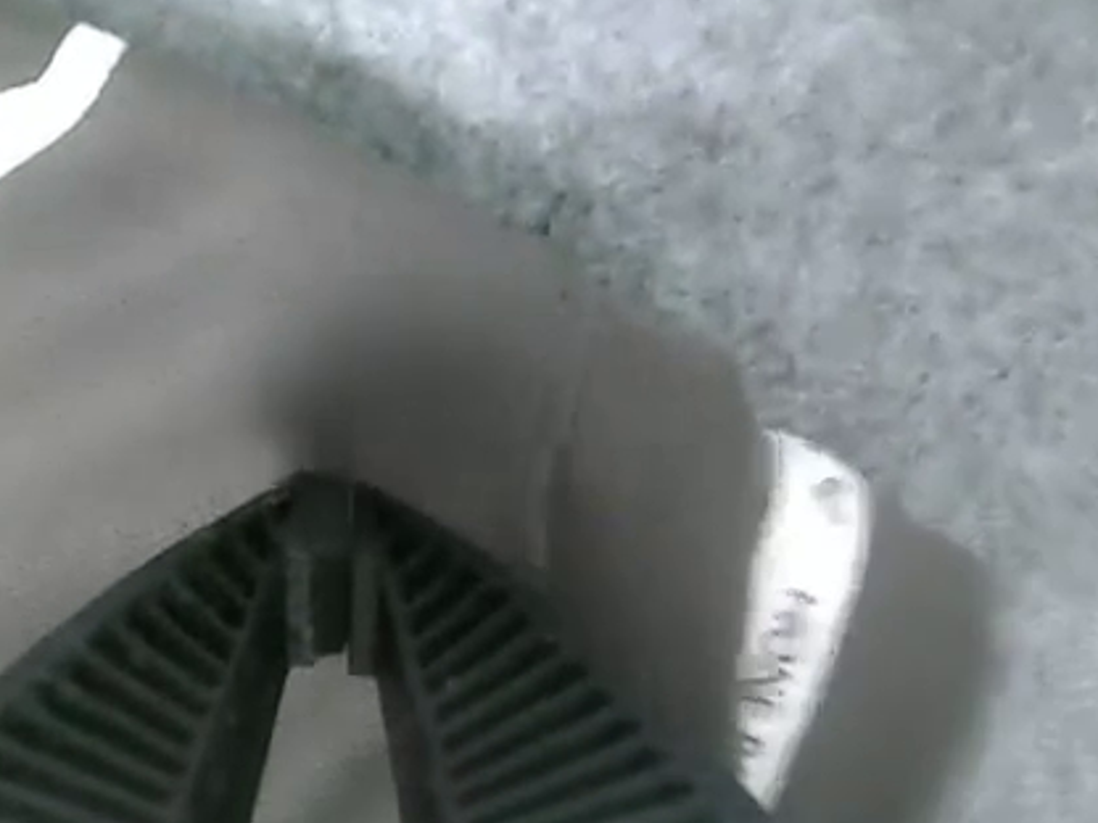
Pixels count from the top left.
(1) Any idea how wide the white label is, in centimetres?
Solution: 1.2cm
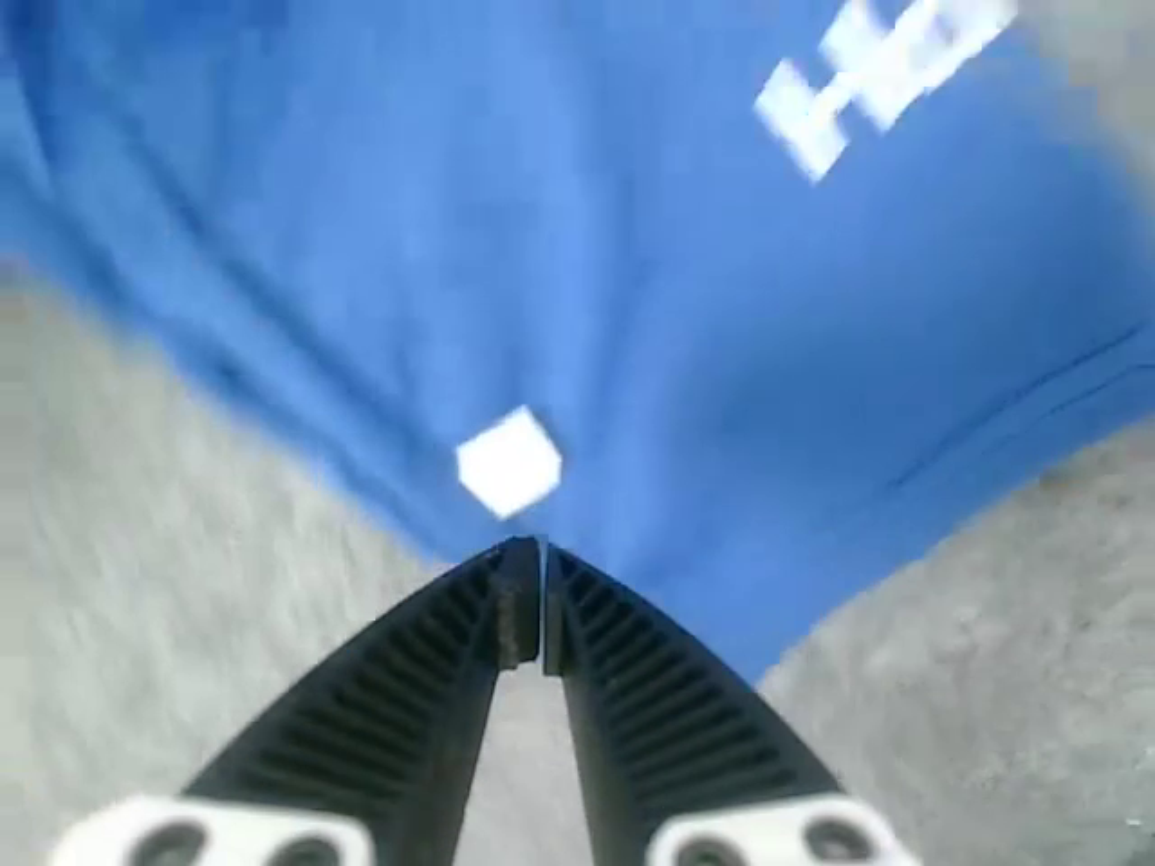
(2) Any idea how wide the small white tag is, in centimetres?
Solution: 2.1cm
